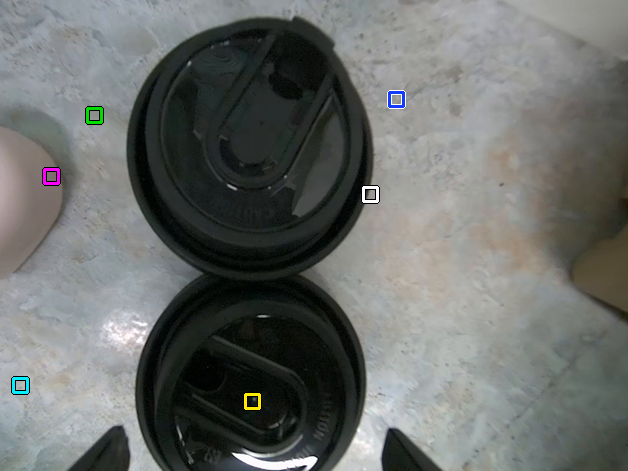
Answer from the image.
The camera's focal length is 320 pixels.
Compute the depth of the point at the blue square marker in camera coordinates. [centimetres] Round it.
14 cm

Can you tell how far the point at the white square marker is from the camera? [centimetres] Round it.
14 cm

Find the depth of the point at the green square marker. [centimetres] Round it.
11 cm

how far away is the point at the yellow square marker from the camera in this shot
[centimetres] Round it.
11 cm

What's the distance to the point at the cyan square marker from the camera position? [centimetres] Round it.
11 cm

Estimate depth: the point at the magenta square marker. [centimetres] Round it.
10 cm

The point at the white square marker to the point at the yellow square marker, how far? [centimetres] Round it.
9 cm

